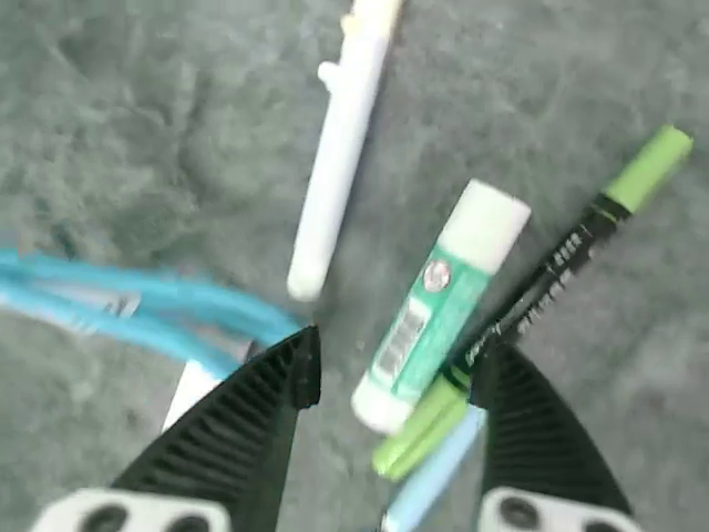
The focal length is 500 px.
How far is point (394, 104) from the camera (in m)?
0.150
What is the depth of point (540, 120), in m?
0.149
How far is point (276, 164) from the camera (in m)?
0.156
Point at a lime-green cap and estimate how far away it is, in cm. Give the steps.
Position in the image: (640, 177)
Opposite edges: (637, 156), (664, 180)
Size in the image = √((664 - 637)² + (180 - 156)²) = 36 px
Physical size ≈ 1.1 cm
Distance = focal length · physical size / size in the image = 500 · 1.1 / 36 = 15.3 cm
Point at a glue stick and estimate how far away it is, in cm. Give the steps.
Position in the image: (483, 226)
Opposite edges: (369, 426), (502, 193)
Size in the image = √((502 - 369)² + (426 - 193)²) = 268 px
Physical size ≈ 8.4 cm
Distance = focal length · physical size / size in the image = 500 · 8.4 / 268 = 15.7 cm
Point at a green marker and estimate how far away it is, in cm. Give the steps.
Position in the image: (441, 409)
Opposite edges: (380, 474), (675, 129)
Size in the image = √((675 - 380)² + (474 - 129)²) = 454 px
Physical size ≈ 14.3 cm
Distance = focal length · physical size / size in the image = 500 · 14.3 / 454 = 15.7 cm
